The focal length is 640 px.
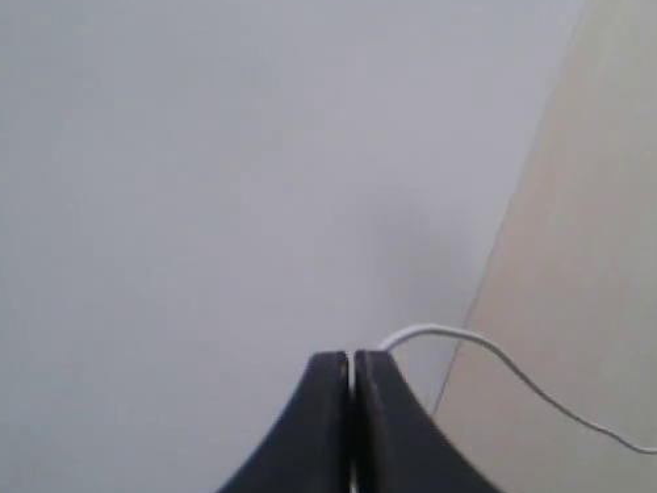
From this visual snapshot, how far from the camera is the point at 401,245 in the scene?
0.628 meters

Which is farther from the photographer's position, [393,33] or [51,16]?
[393,33]

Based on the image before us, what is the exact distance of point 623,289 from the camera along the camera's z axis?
621 mm

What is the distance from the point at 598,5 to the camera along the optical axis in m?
0.863

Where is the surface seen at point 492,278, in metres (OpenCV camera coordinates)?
(0.185, 0.036, 0.729)

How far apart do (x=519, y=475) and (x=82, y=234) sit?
429mm

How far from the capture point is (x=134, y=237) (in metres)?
0.435

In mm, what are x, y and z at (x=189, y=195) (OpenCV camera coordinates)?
(-99, -37, 462)

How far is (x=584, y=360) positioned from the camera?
60.8 cm

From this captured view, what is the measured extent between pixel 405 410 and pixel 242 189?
413 millimetres

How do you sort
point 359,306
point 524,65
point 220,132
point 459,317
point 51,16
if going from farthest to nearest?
1. point 524,65
2. point 459,317
3. point 359,306
4. point 220,132
5. point 51,16

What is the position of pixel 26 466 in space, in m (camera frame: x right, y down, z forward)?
(-0.180, 0.131, 0.399)

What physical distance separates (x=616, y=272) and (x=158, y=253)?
0.442 m

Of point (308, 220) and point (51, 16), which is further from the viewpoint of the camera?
point (308, 220)

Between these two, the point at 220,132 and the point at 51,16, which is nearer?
the point at 51,16

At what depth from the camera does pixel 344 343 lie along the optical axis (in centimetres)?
58.1

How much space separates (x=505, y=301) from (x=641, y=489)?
0.757 ft

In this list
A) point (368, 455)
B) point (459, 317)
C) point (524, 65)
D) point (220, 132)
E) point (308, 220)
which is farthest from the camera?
point (524, 65)

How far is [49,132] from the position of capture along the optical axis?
39.4cm

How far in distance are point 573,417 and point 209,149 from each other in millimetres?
392

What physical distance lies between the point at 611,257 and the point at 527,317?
0.103 meters

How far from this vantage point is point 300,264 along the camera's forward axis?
538 mm

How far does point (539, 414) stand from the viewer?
0.608 metres
